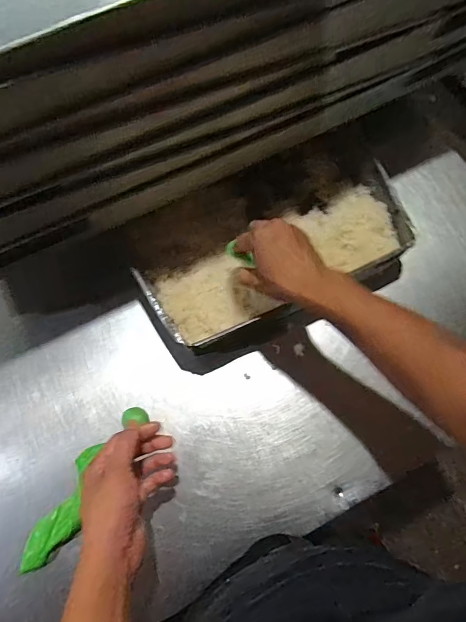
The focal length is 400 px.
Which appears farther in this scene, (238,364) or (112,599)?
(238,364)

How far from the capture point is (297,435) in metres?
0.538

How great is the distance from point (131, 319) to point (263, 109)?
33.5 cm

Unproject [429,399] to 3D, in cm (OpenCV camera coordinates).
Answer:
(18.3, 8.2, 37.5)

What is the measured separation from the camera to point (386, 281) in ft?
2.016

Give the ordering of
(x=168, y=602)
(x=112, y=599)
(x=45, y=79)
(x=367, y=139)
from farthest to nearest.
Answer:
(x=367, y=139)
(x=168, y=602)
(x=45, y=79)
(x=112, y=599)

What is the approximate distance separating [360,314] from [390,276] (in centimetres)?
24.9

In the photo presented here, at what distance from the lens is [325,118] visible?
57.7 cm

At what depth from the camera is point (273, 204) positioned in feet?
2.074

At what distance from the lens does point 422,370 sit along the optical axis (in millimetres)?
367

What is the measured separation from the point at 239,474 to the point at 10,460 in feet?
0.982

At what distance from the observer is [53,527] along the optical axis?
495mm

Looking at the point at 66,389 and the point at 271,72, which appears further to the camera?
the point at 66,389

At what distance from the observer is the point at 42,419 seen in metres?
0.538

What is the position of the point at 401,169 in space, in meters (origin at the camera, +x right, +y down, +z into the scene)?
(0.274, -0.230, 0.654)

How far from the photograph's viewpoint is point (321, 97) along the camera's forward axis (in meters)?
0.535

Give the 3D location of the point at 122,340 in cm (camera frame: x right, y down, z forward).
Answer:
(-15.7, 4.2, 57.4)

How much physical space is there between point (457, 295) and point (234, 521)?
0.443m

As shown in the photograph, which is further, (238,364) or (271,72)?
(238,364)

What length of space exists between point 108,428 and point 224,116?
0.431m

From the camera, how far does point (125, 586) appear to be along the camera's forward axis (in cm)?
33.8

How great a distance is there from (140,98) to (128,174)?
0.100 meters

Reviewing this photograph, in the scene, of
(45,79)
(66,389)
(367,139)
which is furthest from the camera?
(367,139)
